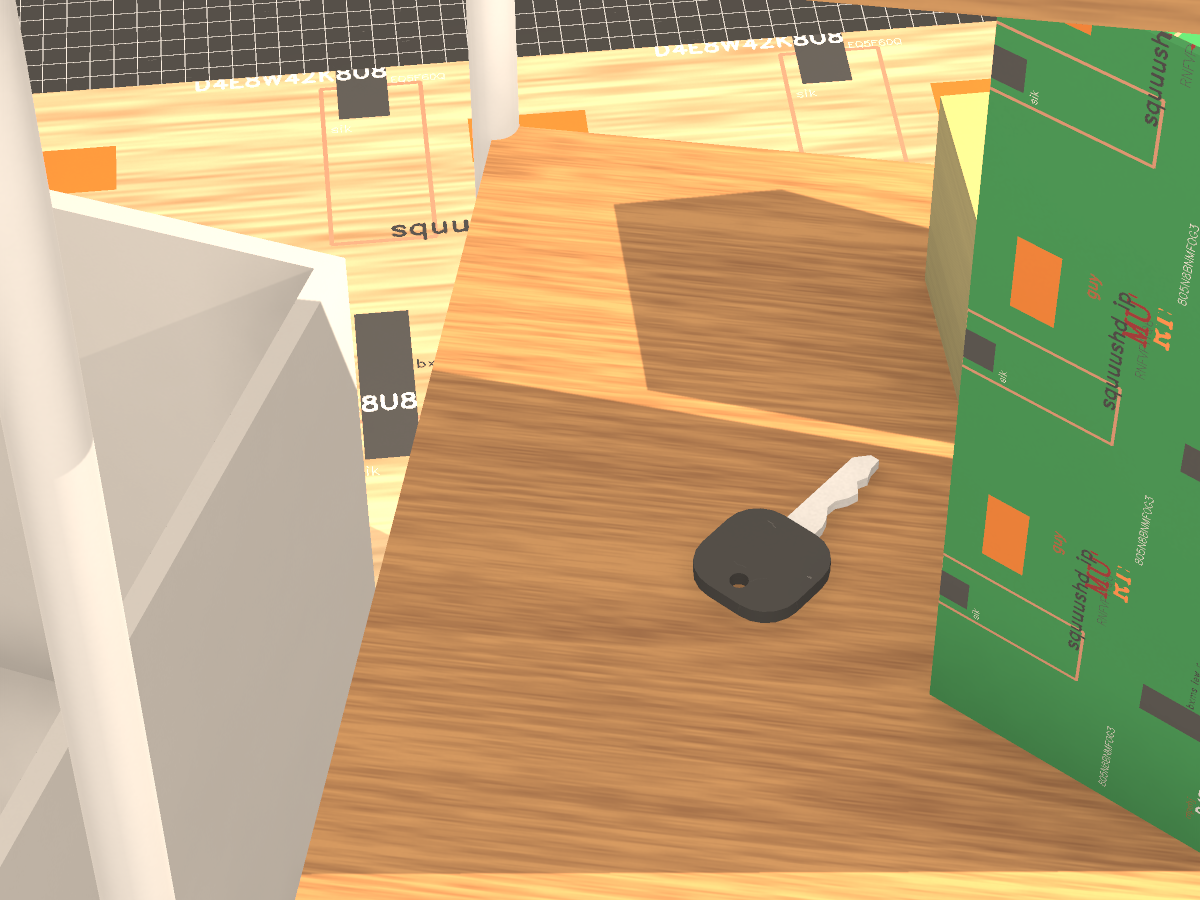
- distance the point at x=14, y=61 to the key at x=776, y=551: 0.328 m
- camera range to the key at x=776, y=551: 0.680 m
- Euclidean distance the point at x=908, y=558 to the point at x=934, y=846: 0.074 m
